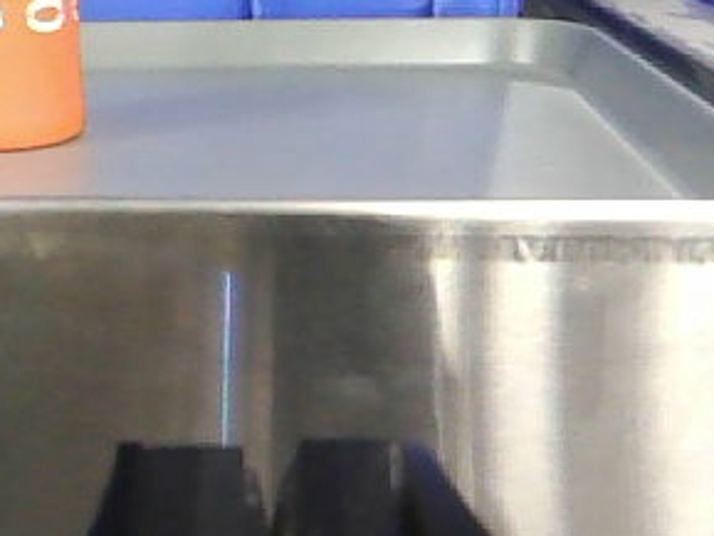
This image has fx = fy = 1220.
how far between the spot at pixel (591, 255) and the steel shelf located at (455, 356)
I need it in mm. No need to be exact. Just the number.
28
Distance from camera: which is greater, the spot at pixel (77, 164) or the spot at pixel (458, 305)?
spot at pixel (77, 164)
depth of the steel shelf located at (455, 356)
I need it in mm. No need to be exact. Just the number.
207
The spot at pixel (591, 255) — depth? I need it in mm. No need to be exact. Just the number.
197
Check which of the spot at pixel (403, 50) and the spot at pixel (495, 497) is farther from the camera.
spot at pixel (403, 50)
